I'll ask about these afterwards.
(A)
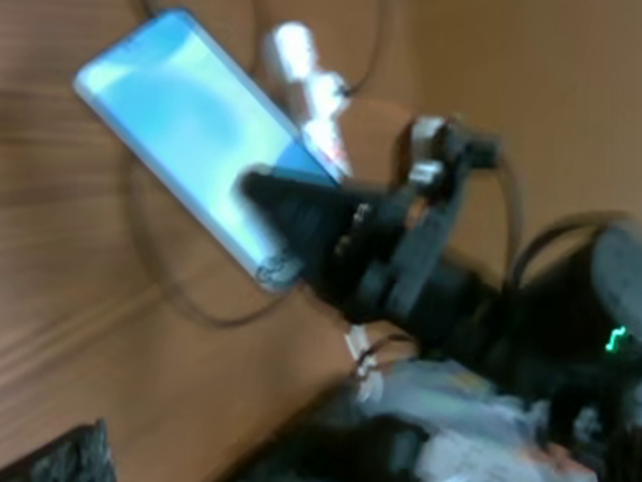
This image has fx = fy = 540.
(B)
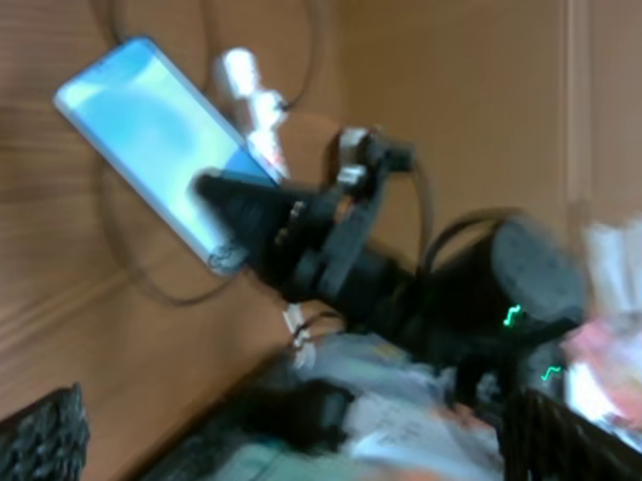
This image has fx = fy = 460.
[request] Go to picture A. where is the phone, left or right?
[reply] Left.
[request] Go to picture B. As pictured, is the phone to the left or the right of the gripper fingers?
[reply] Left.
